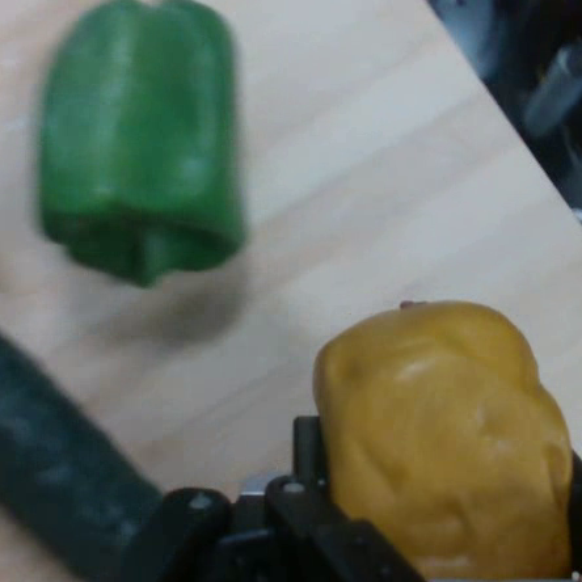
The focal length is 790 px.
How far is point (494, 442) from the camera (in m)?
0.146
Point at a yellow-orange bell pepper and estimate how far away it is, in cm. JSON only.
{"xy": [447, 433], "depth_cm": 14.7}
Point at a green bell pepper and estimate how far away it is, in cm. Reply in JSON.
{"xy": [140, 195], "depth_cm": 22.7}
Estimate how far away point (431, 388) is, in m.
0.152
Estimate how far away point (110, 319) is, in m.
0.287
